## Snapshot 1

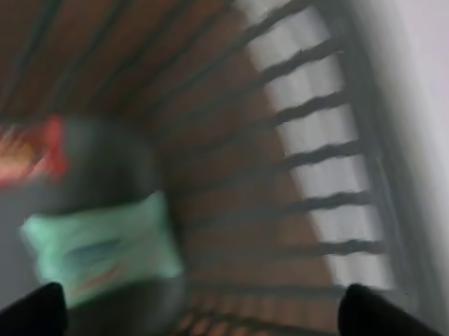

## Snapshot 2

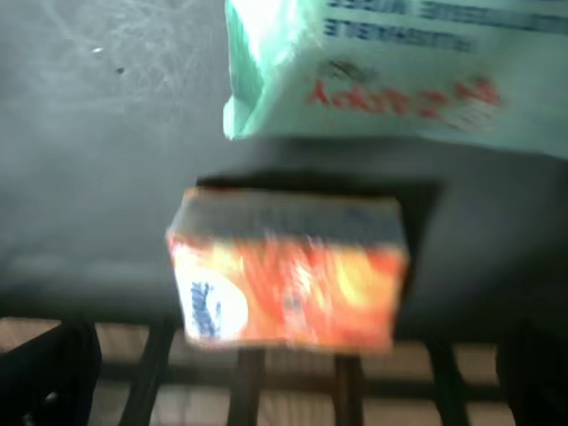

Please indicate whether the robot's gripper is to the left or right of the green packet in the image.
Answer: left
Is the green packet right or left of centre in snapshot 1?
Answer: left
